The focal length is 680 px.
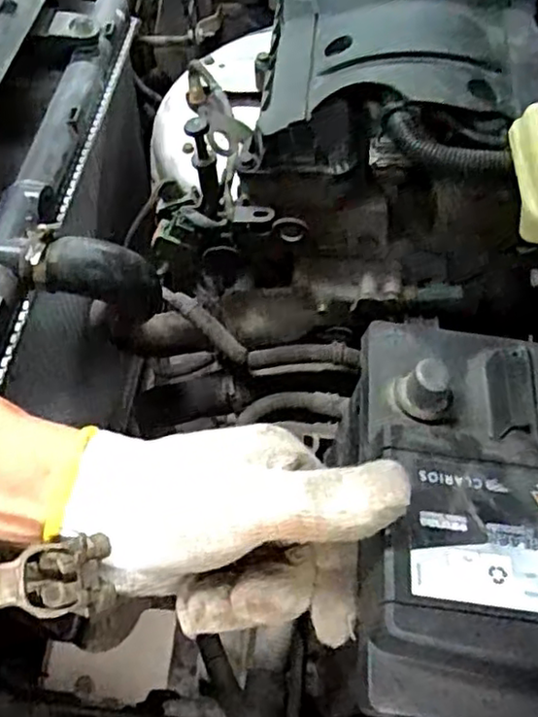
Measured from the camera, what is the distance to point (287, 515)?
10.48 inches

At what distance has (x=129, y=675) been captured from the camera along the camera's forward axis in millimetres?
550

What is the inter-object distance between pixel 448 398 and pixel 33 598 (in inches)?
7.86

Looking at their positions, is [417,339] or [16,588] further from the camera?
[417,339]

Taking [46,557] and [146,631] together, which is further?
[146,631]

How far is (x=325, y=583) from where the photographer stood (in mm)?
298

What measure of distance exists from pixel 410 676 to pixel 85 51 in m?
0.593

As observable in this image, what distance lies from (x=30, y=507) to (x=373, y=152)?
33.6 cm

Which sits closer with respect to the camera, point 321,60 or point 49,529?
point 49,529

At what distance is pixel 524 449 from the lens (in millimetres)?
292

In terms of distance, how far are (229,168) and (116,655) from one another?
0.404m

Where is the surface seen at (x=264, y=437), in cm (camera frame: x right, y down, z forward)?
(-0.2, 3.6, 32.0)

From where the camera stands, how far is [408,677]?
0.262 meters

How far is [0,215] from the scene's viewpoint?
50.4cm

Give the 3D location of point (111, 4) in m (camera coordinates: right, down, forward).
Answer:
(-0.165, -0.370, 0.672)

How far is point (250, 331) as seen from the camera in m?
0.598

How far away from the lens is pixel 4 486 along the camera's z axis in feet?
0.953

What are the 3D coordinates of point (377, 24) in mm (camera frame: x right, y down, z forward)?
(81, -249, 489)

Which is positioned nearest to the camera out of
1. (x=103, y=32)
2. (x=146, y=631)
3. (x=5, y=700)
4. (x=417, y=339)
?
(x=417, y=339)

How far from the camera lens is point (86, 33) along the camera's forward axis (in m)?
0.595

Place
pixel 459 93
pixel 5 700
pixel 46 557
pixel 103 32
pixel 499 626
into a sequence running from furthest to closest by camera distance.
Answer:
pixel 103 32 > pixel 5 700 > pixel 459 93 > pixel 46 557 > pixel 499 626

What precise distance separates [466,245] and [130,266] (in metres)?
0.264

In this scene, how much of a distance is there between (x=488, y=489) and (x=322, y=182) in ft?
0.962
